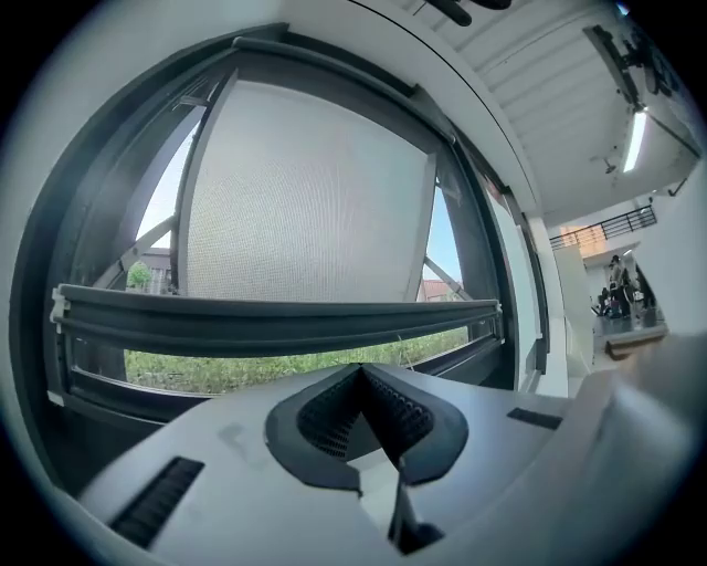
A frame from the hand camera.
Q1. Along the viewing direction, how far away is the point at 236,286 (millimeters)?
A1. The point at 236,286 sits about 391 mm away.

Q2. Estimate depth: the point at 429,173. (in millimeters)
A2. Roughly 598 mm.

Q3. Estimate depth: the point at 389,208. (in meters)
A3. Its depth is about 0.561 m.

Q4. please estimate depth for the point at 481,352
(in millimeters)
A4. 298 mm.

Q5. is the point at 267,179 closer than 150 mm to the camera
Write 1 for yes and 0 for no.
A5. 0

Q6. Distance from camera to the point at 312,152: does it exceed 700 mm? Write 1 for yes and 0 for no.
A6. 0

